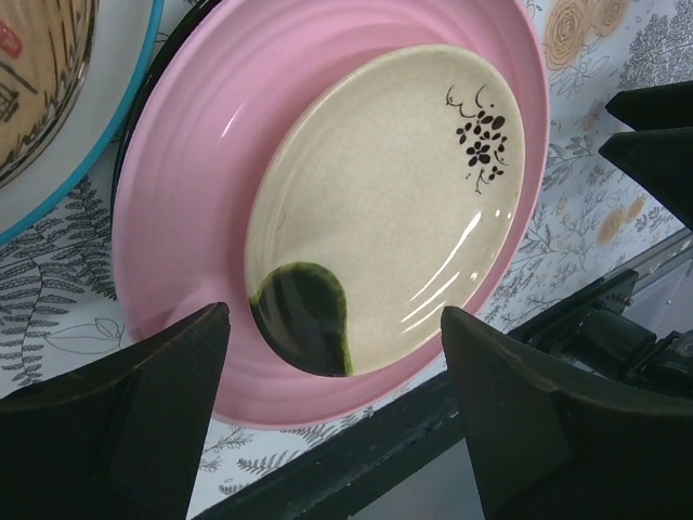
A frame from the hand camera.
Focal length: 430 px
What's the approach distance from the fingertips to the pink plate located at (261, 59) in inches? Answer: Roughly 2.0 inches ahead of the tips.
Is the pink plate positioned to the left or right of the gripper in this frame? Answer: I'd say left.
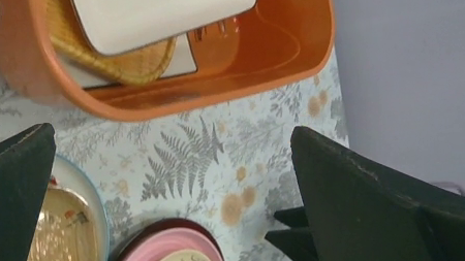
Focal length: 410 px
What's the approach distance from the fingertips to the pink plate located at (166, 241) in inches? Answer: Roughly 3.2 inches ahead of the tips.
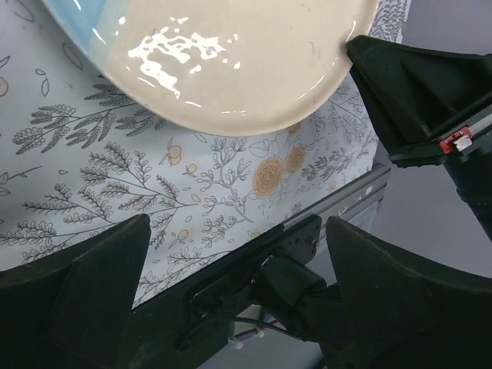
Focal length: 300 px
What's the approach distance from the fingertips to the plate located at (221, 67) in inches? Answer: Roughly 2.9 inches ahead of the tips.
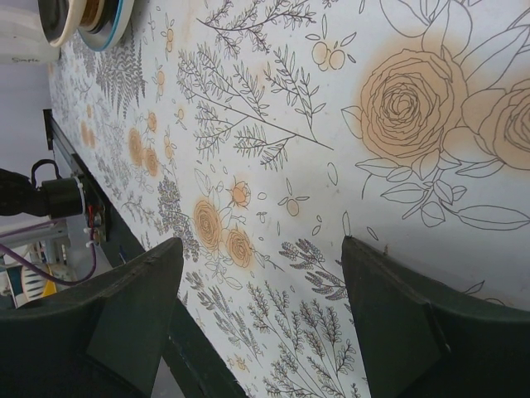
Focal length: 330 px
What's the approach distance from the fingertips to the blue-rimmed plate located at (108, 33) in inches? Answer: Roughly 8.2 inches ahead of the tips.
